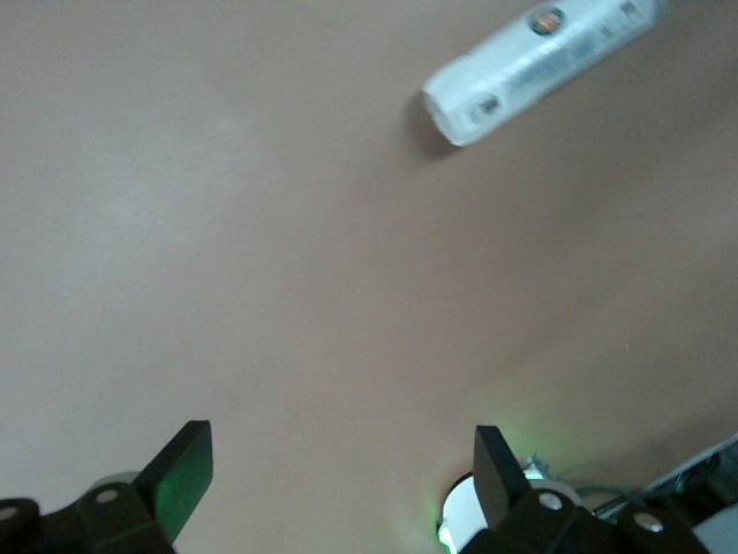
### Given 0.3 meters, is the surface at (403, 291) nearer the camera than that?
No

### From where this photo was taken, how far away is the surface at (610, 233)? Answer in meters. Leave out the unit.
0.554

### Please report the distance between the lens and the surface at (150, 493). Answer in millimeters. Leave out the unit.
113

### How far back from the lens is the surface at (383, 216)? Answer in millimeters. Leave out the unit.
514

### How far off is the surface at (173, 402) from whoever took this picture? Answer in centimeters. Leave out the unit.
57.2

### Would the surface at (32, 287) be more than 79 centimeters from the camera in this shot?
No

